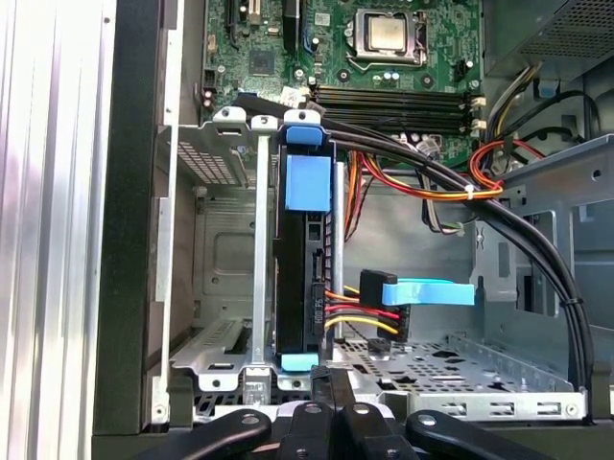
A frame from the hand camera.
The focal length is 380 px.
Question: Depth estimate for point [331, 156], please. (in centimeters) Number only.
Answer: 18.9

Question: Depth estimate for point [235, 67], please. (in centimeters) Number only.
Answer: 32.3

Question: Depth estimate for point [263, 262], please. (in centimeters) Number only.
Answer: 17.8

Question: Depth estimate for point [578, 43], please. (in centimeters) Number only.
Answer: 29.8

Question: Depth estimate for point [489, 355], please. (in centimeters) Number only.
Answer: 25.9

Question: Depth estimate for point [331, 378], please. (in centimeters) Number only.
Answer: 14.2

Question: Checking: how far is point [356, 311] from my camera right now? (in centimeters) Number only.
Answer: 17.6

